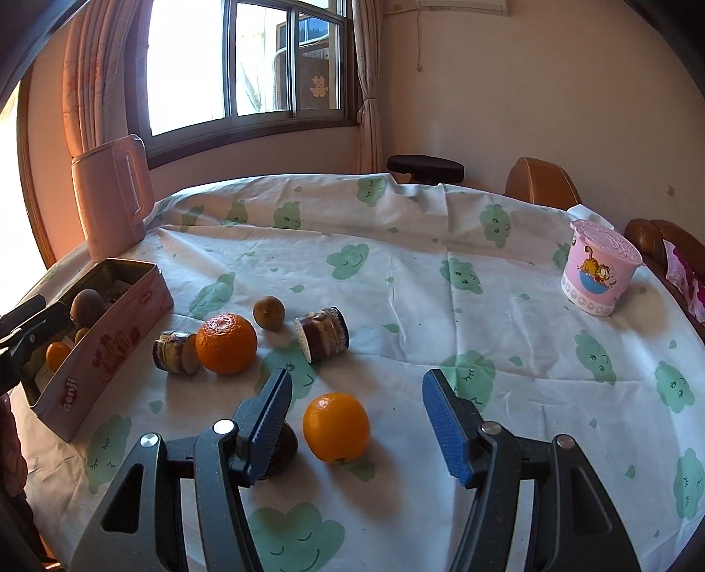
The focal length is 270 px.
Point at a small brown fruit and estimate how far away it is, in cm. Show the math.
Pixel: (269, 311)
Edges: (265, 330), (272, 296)
Apparent size = √((272 - 265)² + (330 - 296)²) = 35 px
Real size ≈ 2.8 cm
Distance = focal length · real size / apparent size = 270 · 2.8 / 35 = 21.6 cm
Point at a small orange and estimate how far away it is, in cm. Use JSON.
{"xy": [336, 426], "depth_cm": 12.2}
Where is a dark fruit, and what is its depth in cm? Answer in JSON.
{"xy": [282, 449], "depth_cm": 12.1}
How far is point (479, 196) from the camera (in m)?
0.332
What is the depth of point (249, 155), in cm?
127.2
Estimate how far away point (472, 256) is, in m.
0.310
